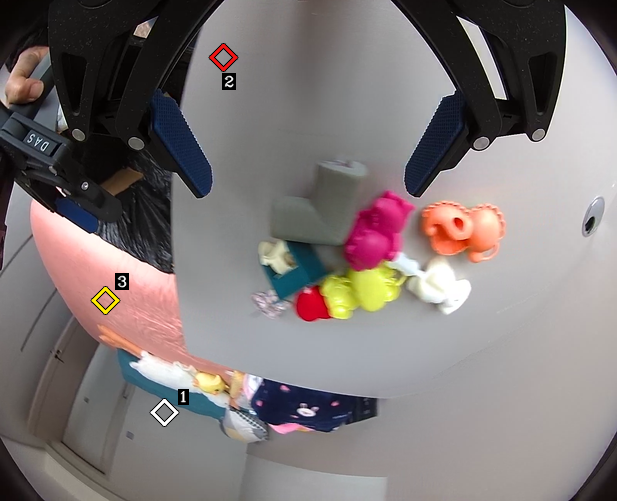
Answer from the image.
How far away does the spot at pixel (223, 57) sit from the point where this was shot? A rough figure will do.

12 cm.

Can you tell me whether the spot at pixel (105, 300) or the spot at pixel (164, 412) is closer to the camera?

the spot at pixel (105, 300)

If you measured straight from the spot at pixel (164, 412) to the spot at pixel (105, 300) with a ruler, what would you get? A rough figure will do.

The distance is about 201 cm.

